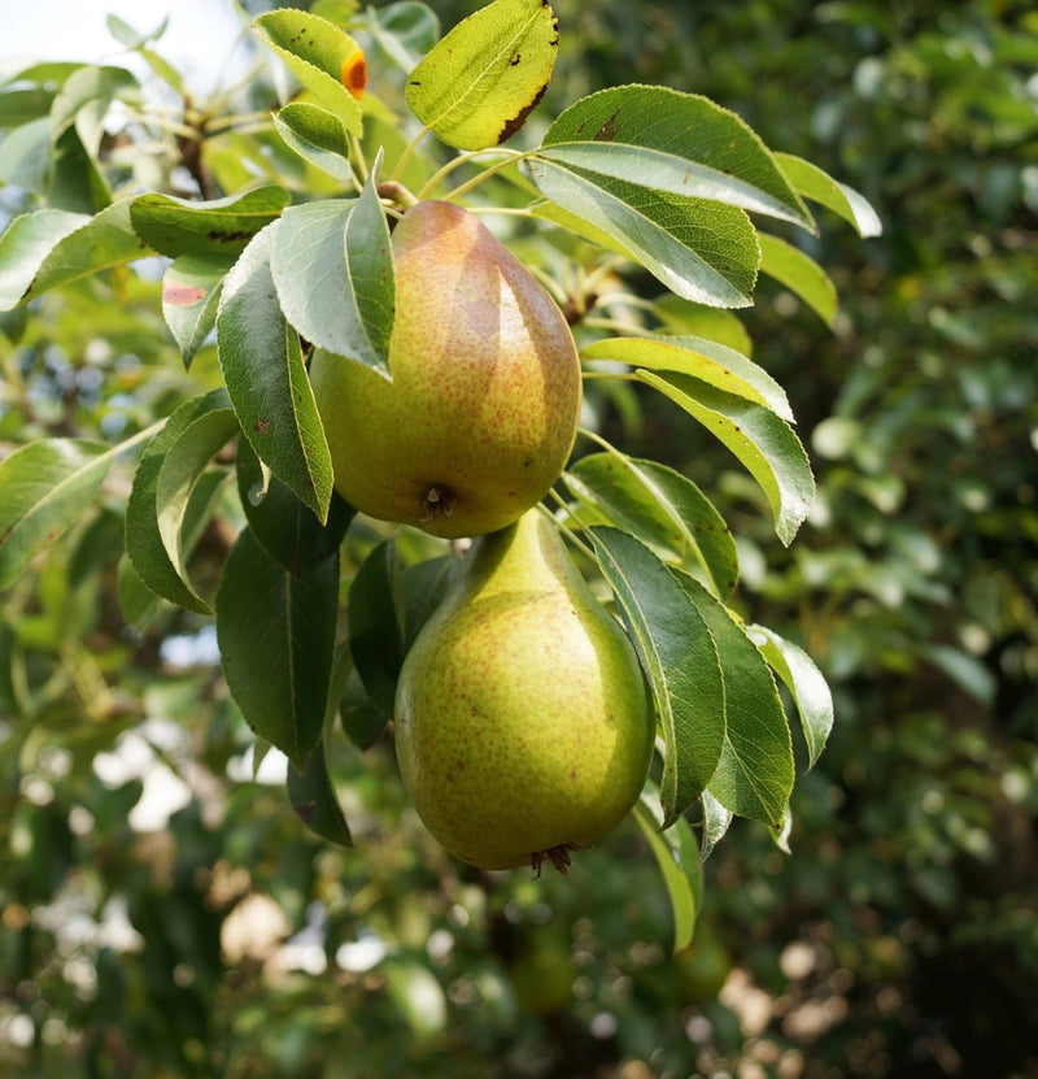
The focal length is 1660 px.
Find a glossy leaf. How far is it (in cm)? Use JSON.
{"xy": [271, 378], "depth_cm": 40.4}
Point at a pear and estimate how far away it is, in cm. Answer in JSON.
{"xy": [522, 706], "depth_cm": 42.8}
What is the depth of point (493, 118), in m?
0.461
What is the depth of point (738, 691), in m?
0.450
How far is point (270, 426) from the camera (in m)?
0.400
